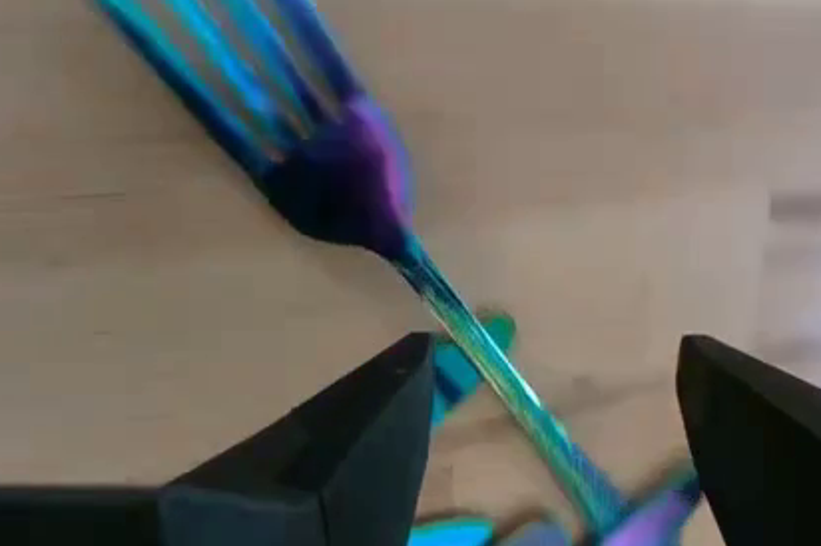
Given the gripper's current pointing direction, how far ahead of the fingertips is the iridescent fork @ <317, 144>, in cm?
1.0 centimeters.
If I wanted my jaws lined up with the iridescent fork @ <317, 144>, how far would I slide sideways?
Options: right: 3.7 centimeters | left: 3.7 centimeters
left: 3.7 centimeters
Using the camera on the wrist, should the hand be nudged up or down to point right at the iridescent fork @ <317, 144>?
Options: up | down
up
